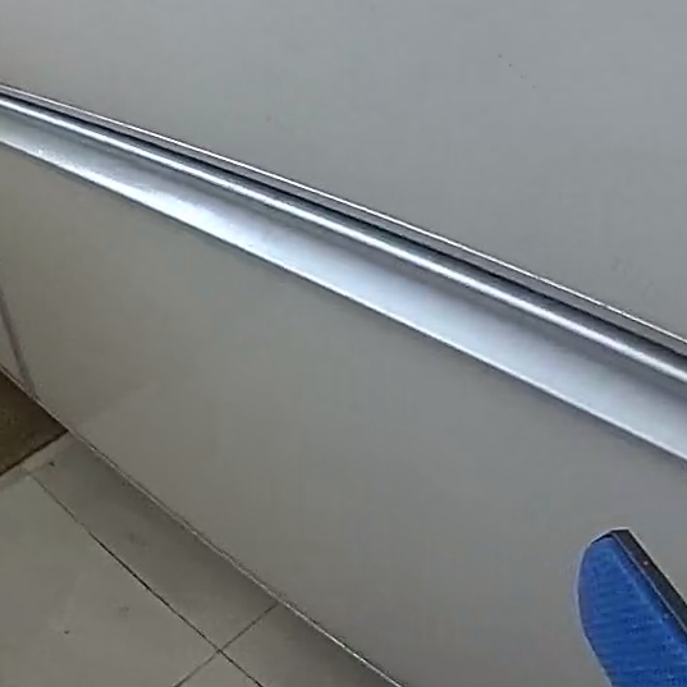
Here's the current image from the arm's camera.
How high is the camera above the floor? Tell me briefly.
The camera is 0.574 m above the floor.
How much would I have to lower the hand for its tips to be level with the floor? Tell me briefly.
The fingertips are 0.468 m off the floor.
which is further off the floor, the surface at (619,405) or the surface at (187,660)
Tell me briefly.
The one that's higher is the surface at (619,405).
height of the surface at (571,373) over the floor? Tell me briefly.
Measured up from the floor, the surface at (571,373) is at 0.394 m.
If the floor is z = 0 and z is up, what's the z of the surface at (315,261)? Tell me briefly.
Measured up from the floor, the surface at (315,261) is at 0.392 m.
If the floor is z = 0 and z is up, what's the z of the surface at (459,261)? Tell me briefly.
Measured up from the floor, the surface at (459,261) is at 0.418 m.
